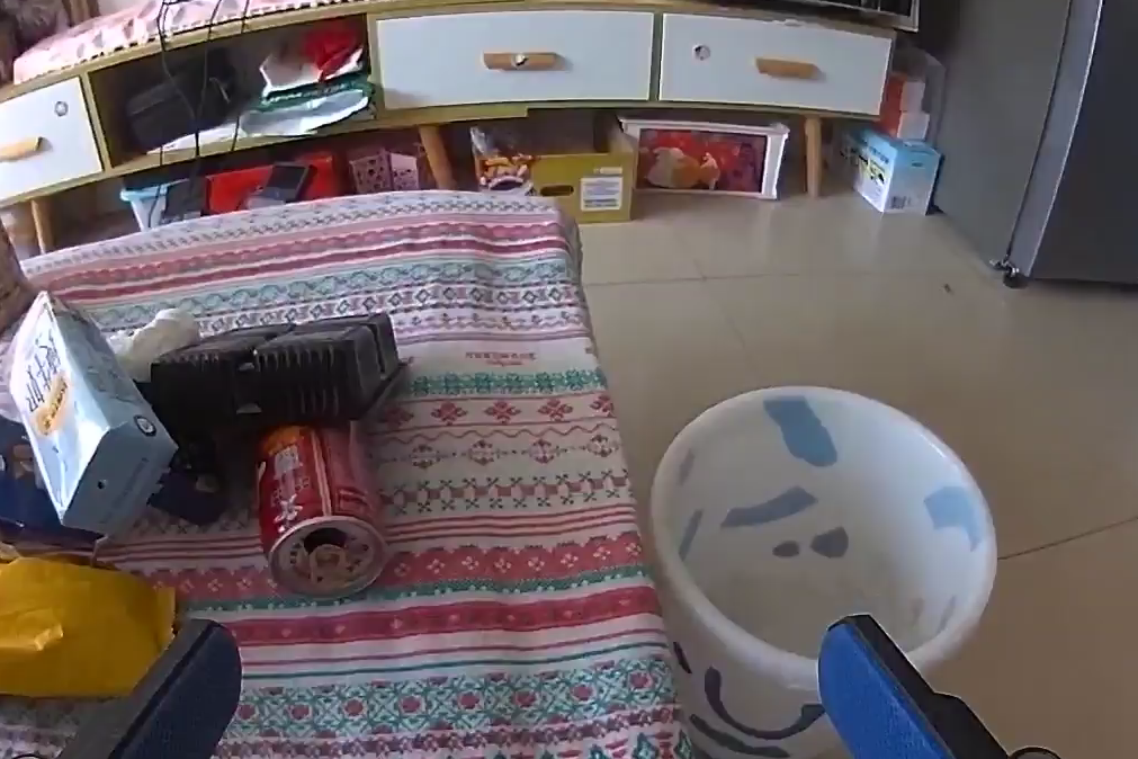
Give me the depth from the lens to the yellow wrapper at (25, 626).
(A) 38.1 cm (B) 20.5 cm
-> B
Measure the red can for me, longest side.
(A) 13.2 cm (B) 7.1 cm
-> B
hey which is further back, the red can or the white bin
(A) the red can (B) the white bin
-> B
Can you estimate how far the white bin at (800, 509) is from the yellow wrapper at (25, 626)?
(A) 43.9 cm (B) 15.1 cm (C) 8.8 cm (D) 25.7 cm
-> A
